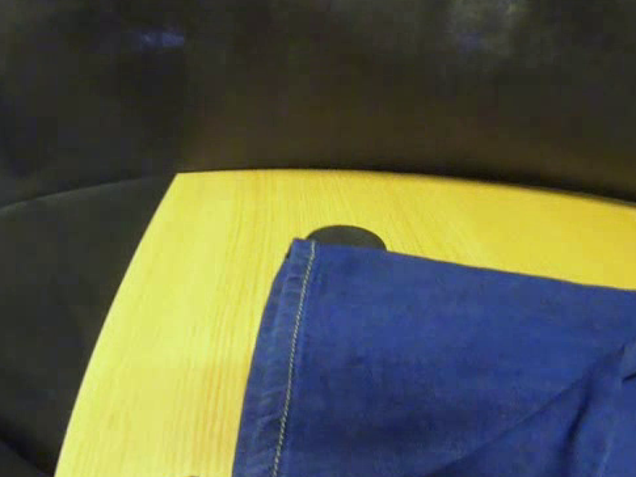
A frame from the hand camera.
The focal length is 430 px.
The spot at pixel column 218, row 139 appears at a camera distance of 14.3 in.
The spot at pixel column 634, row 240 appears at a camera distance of 13.5 in.
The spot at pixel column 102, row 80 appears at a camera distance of 11.9 in.
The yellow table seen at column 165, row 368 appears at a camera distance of 7.5 in.
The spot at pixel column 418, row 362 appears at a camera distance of 7.5 in.
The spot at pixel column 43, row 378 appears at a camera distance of 16.5 in.
